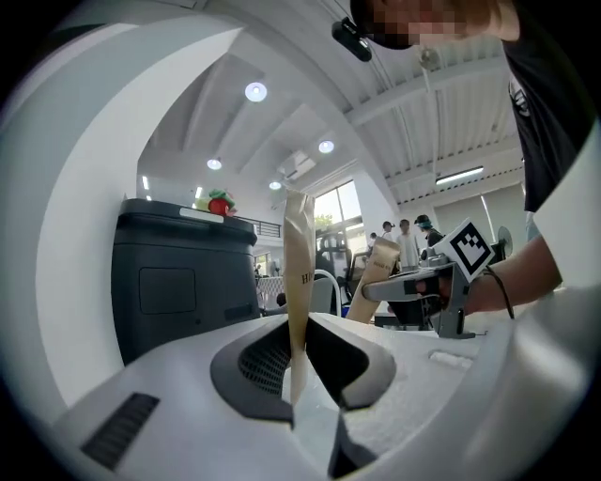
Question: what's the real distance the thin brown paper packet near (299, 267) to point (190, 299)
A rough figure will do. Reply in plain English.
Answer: They're about 42 cm apart.

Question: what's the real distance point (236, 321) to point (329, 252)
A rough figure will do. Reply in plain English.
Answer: They're about 103 cm apart.

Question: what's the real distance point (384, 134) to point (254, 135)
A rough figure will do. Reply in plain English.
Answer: They're about 422 cm apart.

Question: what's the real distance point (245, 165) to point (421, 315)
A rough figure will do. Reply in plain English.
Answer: They're about 661 cm apart.

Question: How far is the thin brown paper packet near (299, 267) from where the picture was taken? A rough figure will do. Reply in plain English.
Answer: Depth: 8 cm.

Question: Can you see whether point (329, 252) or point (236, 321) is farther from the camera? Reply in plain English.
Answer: Point (329, 252) is more distant.

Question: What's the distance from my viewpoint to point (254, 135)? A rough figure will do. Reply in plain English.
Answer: Roughly 413 cm from the viewpoint.

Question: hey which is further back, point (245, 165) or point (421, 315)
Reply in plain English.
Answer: Point (245, 165).

